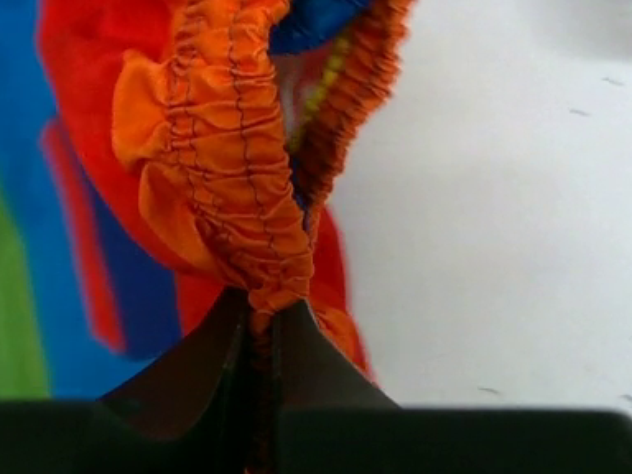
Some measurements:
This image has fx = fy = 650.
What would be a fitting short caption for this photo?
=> A dark gripper pinches the gathered edge of a brightly coloured piece of fabric.
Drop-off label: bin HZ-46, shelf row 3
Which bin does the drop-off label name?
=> The label names bin HZ-46.
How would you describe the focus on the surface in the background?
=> Soft and blurry
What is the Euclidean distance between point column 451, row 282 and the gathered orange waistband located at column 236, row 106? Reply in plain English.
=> Close to 26.4 centimetres.
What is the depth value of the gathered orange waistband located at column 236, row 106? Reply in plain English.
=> 10.4 centimetres or so.
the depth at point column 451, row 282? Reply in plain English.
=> Roughly 35.0 centimetres.
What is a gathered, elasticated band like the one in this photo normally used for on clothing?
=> It stretches to keep a garment snugly in place on the body.
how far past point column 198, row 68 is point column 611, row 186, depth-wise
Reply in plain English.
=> About 24.0 centimetres.
